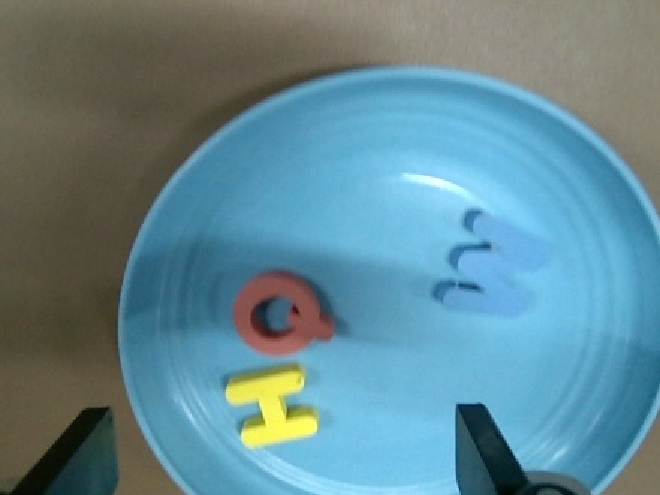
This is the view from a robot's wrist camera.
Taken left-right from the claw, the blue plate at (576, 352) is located 10.9 centimetres to the right.
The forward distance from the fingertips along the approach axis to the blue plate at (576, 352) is 5.9 centimetres.
